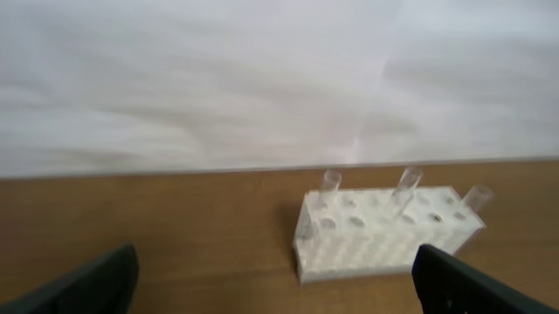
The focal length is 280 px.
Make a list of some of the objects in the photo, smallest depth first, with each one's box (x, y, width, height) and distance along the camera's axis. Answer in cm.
1. white test tube rack: [293, 186, 192, 97], 28.2 cm
2. clear test tube: [462, 185, 32, 28], 45.3 cm

